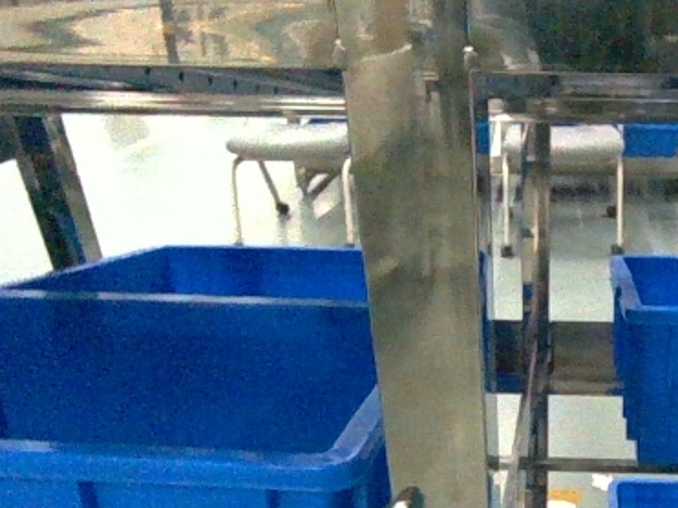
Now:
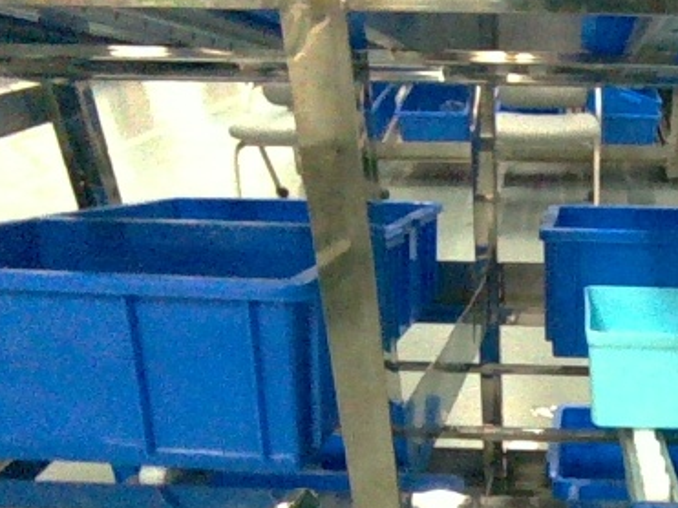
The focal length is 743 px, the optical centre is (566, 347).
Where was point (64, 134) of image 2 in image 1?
[30, 174]
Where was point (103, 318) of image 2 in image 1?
out of view
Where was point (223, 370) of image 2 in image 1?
out of view
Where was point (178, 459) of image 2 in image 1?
out of view
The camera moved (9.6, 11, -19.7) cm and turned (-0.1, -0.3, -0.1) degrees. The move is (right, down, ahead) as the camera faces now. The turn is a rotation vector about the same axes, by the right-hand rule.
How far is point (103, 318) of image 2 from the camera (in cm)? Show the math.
Match in image 1: out of view, so can't triangulate
Depth by eye ≈ 58.7 cm
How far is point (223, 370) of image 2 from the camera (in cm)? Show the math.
Match in image 1: out of view, so can't triangulate
Depth by eye ≈ 59.9 cm
